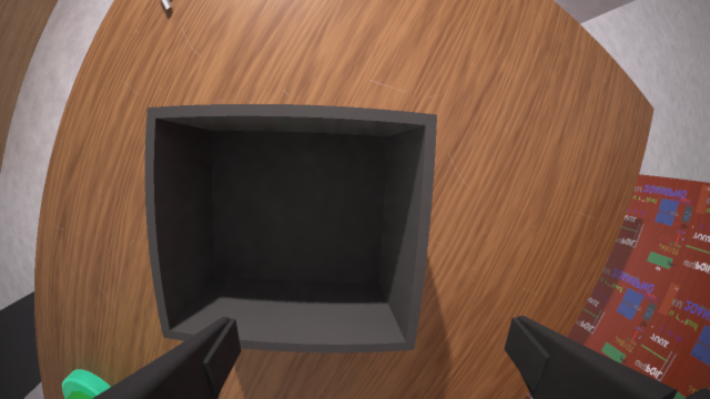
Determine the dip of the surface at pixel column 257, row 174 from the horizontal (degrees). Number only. 0
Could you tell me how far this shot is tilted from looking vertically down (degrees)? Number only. 10
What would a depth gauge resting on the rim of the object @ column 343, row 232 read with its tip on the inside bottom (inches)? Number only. 3.1
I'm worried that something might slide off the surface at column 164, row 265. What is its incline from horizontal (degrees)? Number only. 88
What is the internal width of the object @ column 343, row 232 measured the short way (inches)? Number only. 4.0
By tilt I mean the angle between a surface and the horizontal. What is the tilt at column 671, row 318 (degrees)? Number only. 90
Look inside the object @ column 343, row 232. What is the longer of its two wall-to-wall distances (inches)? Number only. 4.6
